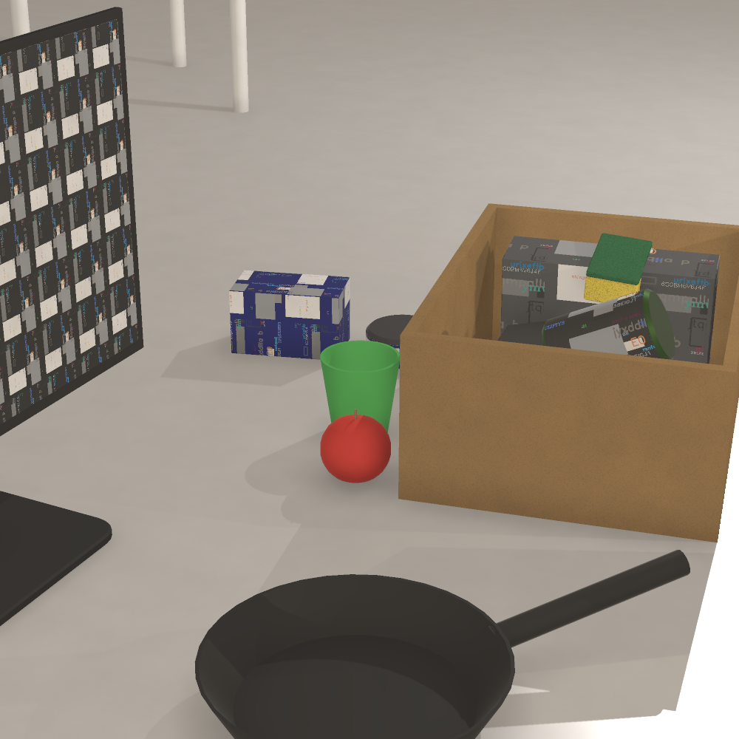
estimated width of the box at pixel column 288, row 313 = 0.10 m
the box at pixel column 288, row 313 size along longest axis = 0.14 m
closer one (the box at pixel column 288, row 313, the pan at pixel column 381, row 655) = the pan
